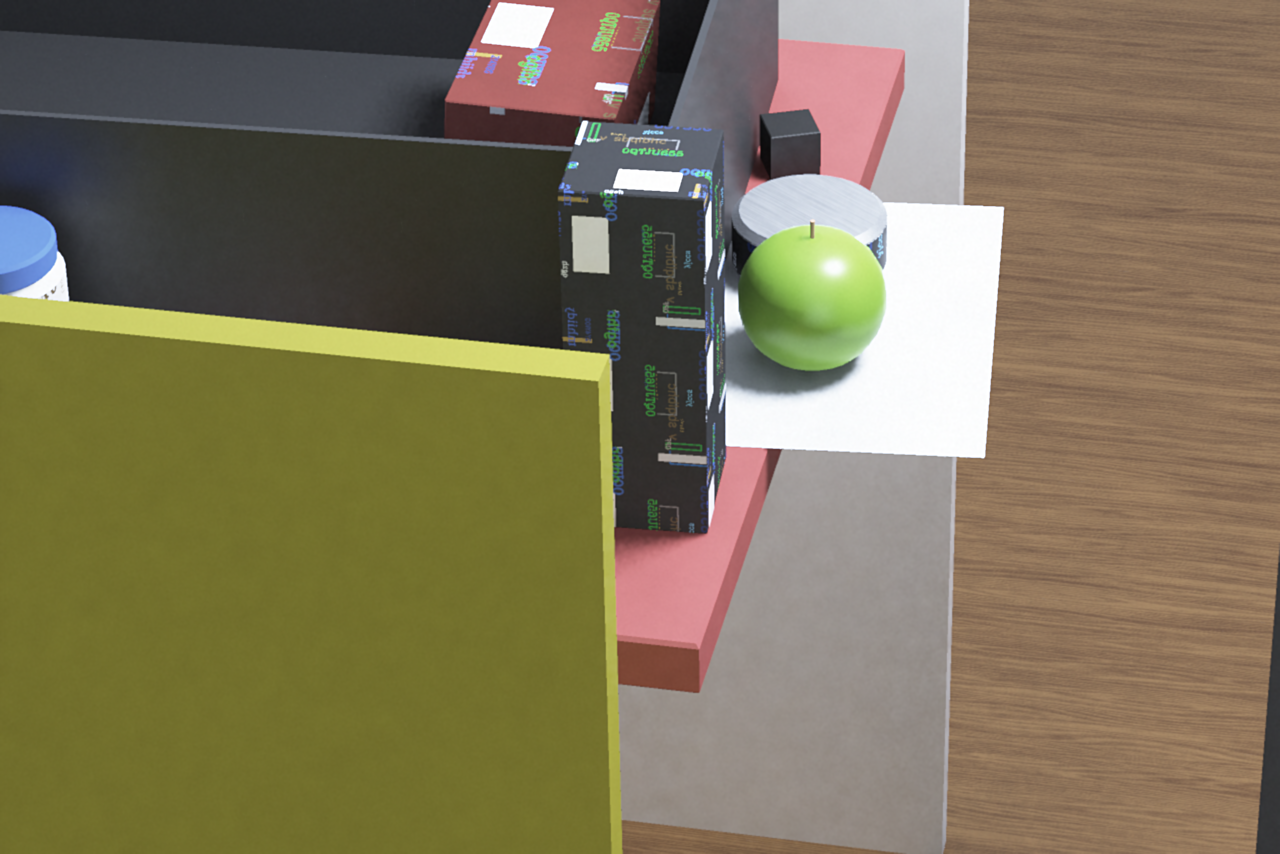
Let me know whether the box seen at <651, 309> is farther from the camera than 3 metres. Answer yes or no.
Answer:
no
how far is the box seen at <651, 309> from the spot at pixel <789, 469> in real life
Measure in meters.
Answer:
~0.91 metres
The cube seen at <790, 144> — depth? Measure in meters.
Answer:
~2.38 metres
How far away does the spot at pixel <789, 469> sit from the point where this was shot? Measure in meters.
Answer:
~2.93 metres
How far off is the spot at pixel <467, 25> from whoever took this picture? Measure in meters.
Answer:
~2.50 metres
